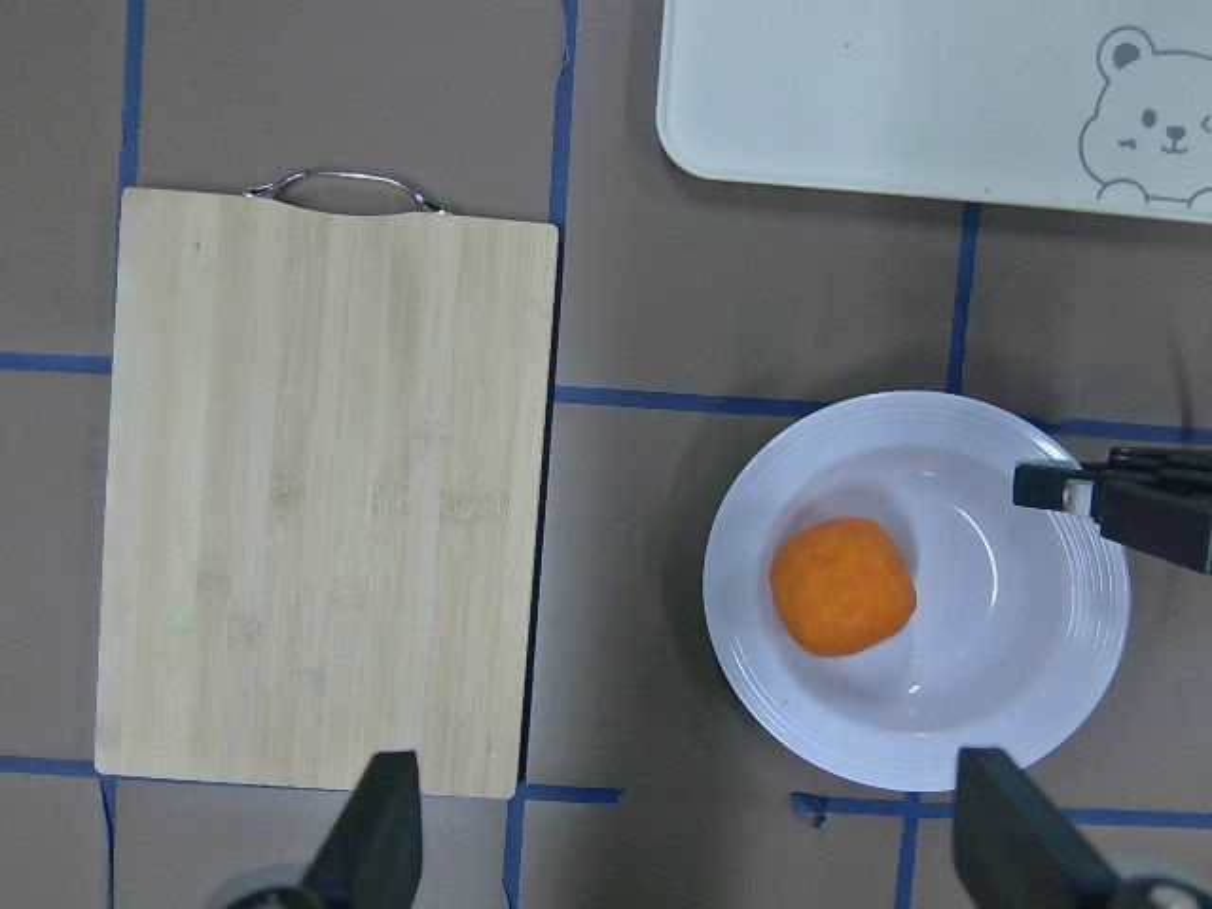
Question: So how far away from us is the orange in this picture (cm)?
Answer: 47.0cm

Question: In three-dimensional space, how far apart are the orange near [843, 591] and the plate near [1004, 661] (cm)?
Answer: 12.8cm

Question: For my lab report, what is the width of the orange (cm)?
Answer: 7.5cm

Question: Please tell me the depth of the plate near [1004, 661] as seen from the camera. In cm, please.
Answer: 51.8cm

